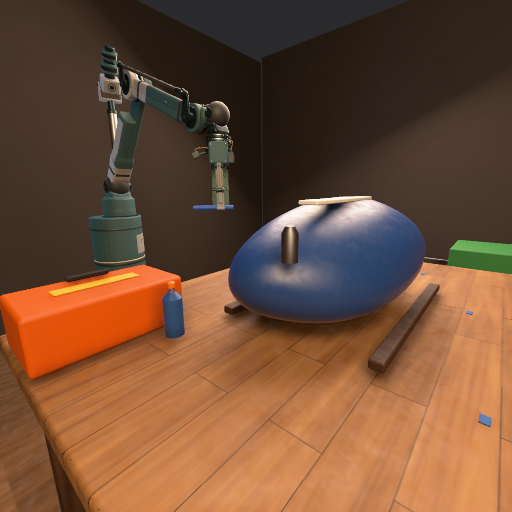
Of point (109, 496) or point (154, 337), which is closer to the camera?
point (109, 496)

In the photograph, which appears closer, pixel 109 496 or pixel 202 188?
pixel 109 496

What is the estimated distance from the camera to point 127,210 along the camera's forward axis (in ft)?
5.54

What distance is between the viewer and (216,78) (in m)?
3.20

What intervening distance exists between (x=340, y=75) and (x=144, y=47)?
1.94 metres

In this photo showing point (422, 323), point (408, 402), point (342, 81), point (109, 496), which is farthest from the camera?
point (342, 81)

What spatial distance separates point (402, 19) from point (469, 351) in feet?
10.21

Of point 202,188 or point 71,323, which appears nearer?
point 71,323

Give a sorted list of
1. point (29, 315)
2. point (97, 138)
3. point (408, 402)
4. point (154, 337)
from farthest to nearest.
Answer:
point (97, 138), point (154, 337), point (29, 315), point (408, 402)

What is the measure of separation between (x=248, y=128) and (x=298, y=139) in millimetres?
707

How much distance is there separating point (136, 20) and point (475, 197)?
331.2cm

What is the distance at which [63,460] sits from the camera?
1.413ft

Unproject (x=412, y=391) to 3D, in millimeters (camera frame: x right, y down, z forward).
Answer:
(302, 261, 548)

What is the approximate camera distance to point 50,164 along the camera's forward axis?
2.16 meters

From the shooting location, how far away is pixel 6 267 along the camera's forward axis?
2.05m

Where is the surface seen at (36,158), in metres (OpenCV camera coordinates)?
(-1.612, -0.716, 2.090)

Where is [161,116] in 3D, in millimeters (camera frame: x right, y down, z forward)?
(-921, -1360, 2773)

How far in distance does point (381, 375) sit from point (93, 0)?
3.16m

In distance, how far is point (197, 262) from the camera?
11.041ft

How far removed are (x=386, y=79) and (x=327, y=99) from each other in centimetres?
61.4

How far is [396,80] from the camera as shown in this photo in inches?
105.02

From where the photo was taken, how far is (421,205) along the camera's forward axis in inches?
107.05

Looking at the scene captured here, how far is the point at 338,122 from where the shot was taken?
3.09 meters
